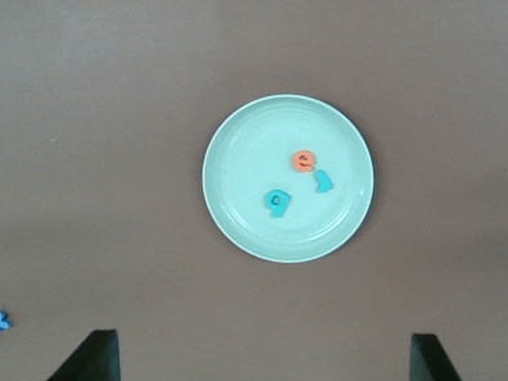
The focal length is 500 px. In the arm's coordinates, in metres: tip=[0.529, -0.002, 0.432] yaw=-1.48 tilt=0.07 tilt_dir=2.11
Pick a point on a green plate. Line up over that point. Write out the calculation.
Green plate: pixel (325, 226)
Going straight down, the gripper lands at: (313, 161)
Offset right in the picture ≈ 0.014 m
Offset up in the picture ≈ -0.080 m
Picture right, in the arm's axes = (cos(yaw), sin(yaw)) = (cos(-1.48), sin(-1.48)) = (0.091, -0.996)
Picture up, in the arm's axes = (-sin(yaw), cos(yaw)) = (0.996, 0.091)
Move = offset right × picture right + offset up × picture up = 0.014 × (0.091, -0.996) + (-0.080) × (0.996, 0.091) = (-0.078, -0.021) m
Goal = tip + move = (0.529, -0.002) + (-0.078, -0.021) = (0.451, -0.023) m
Length of the move = √((-0.078)² + (-0.021)²) = 0.081 m
Lined up before moving (within 0.02 m)? 0.081 ≥ 0.02, so no
